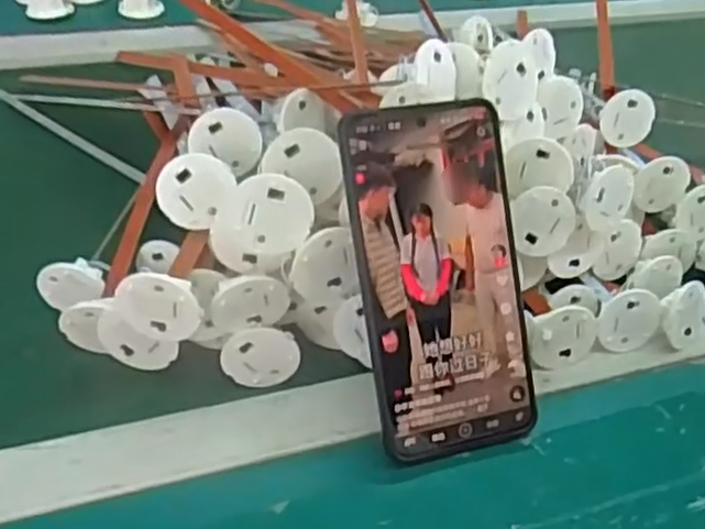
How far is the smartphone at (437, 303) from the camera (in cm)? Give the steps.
Edge pixels: (412, 104), (458, 454)
Physical size across the line of sight ≈ 16.7 cm
Apparent size = √((458 − 412)² + (454 − 104)²) = 353 px
Focal length ≈ 780 px
Distance = focal length × physical size ÷ apparent size = 780 × 16.7 ÷ 353 = 36.9 cm
